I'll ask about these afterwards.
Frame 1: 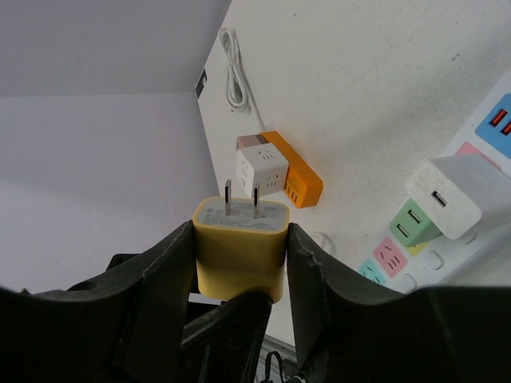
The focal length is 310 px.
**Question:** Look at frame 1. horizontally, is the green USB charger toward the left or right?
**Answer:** right

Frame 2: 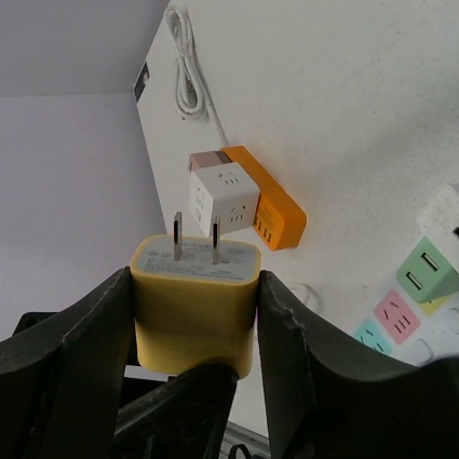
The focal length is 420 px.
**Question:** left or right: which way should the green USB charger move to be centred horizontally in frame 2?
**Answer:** left

